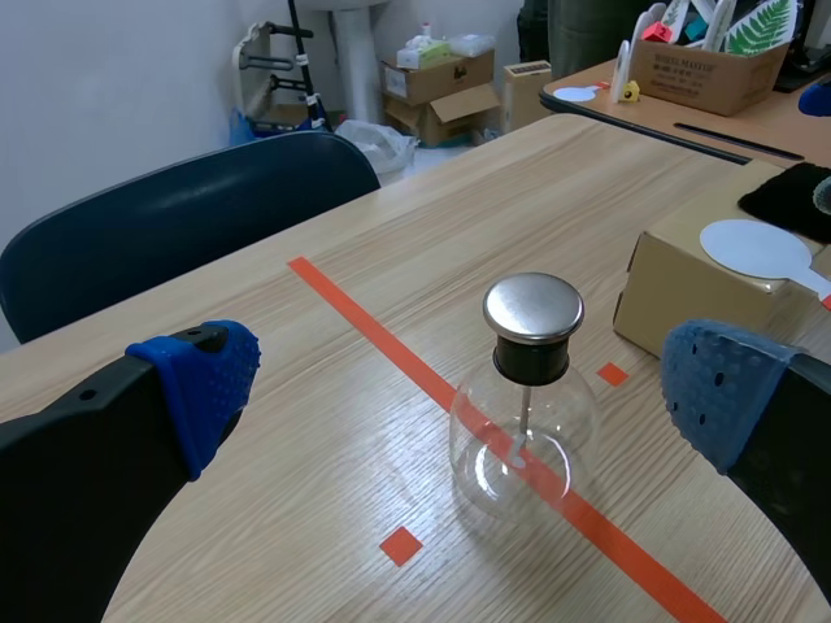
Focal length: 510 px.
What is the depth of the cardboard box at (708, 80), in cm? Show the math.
Physical span ≈ 8.1 cm
Opposite edges: (708, 110), (709, 52)
Span in pixels = √((709 − 708)² + (110 − 52)²) = 58 px
Depth = focal length × physical span / span in pixels = 510 × 8.1 / 58 = 71.2 cm
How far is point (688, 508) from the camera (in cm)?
32.8
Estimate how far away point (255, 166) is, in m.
0.604
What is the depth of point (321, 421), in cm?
39.6
